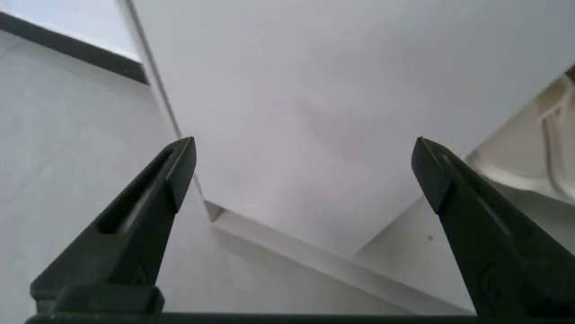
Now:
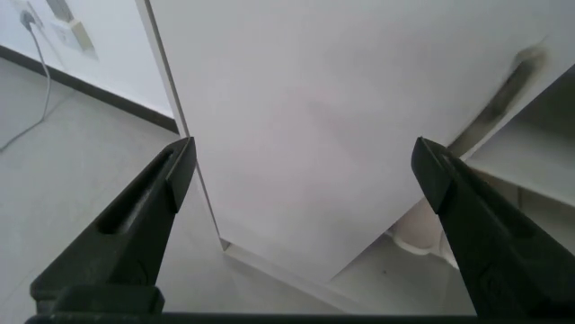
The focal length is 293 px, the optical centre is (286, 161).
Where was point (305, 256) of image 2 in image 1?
[327, 202]
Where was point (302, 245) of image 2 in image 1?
[323, 178]
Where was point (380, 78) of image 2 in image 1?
out of view
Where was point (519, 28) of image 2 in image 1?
out of view
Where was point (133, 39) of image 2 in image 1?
out of view
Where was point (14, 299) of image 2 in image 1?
out of view
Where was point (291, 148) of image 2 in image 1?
out of view
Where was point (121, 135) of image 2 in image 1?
[81, 90]
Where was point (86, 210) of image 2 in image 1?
[34, 178]
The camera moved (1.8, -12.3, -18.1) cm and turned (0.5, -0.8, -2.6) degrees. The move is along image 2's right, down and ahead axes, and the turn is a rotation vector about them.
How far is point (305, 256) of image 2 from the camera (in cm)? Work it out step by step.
Same point in image 1: (327, 202)
Lens distortion: small
With the camera's turn undone = (327, 202) rotated by (-0.5, 0.8, 2.6) degrees = (329, 207)
Parallax in y = 207 - 256 = -49 px
Pixels from centre = 207 - 161 = 46 px
Depth = (focal length × move down - pixels from centre × move ahead) / parallax = (293 × (-12.3) - 46 × (-18.1)) / (-49) = (-3603.9 - (-832.6)) / (-49) = -2771.3 / (-49) = 56.6 cm
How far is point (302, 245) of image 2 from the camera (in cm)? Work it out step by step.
Same point in image 1: (323, 178)
Lens distortion: small
With the camera's turn undone = (323, 178) rotated by (-0.5, 0.8, 2.6) degrees = (326, 182)
Parallax in y = 182 - 245 = -63 px
Pixels from centre = 182 - 161 = 21 px
Depth = (focal length × move down - pixels from centre × move ahead) / parallax = (293 × (-12.3) - 21 × (-18.1)) / (-63) = (-3603.9 - (-380.1)) / (-63) = -3223.8 / (-63) = 51.2 cm
